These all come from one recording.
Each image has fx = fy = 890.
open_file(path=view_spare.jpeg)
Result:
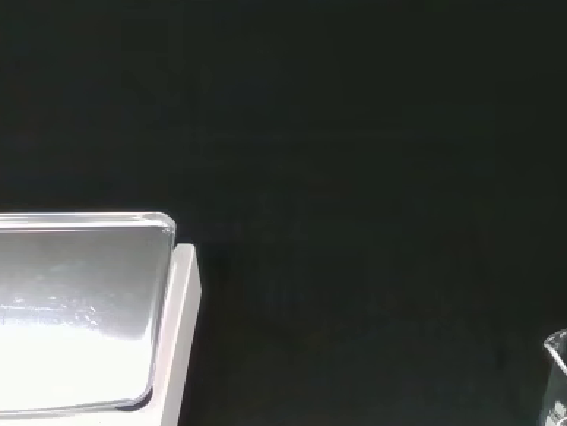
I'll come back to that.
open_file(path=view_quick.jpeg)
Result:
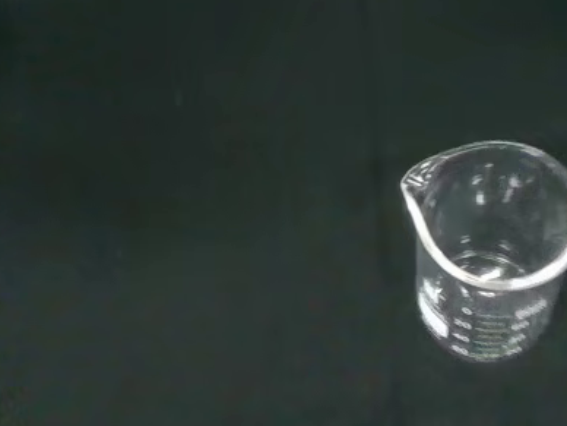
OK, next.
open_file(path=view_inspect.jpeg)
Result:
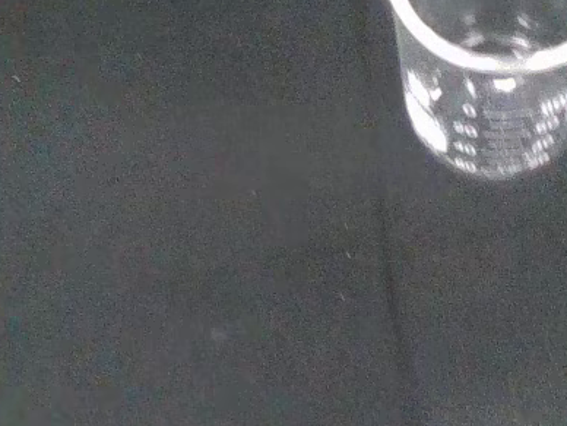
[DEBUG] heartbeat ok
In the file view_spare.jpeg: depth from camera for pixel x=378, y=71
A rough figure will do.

89 centimeters

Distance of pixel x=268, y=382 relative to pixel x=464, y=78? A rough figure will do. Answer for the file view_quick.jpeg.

16 centimeters

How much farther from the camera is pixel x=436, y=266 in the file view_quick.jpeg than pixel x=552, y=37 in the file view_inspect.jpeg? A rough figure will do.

4 centimeters

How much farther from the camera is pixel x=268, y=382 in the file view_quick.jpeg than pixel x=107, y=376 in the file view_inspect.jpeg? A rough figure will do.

9 centimeters

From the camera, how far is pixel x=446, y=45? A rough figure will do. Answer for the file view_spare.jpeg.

92 centimeters

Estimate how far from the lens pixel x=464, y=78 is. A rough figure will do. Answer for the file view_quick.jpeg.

40 centimeters

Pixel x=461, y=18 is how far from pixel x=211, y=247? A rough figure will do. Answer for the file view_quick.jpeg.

16 centimeters

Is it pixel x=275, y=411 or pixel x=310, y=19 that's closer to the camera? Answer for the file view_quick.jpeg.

pixel x=275, y=411

